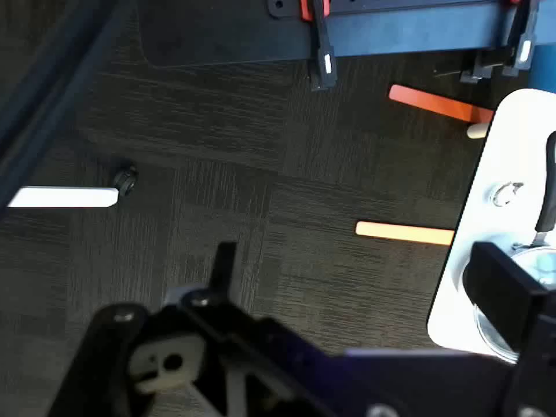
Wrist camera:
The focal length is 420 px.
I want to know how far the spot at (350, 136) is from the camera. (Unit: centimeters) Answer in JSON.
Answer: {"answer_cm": 122.5}
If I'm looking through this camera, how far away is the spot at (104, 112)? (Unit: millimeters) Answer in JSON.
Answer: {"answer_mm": 1211}
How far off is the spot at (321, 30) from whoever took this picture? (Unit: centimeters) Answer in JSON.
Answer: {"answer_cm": 42.4}
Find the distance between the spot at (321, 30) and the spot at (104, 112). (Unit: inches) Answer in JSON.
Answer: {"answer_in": 37.8}
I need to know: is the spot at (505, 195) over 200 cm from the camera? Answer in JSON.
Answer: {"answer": false}
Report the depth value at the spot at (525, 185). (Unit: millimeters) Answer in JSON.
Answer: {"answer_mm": 629}
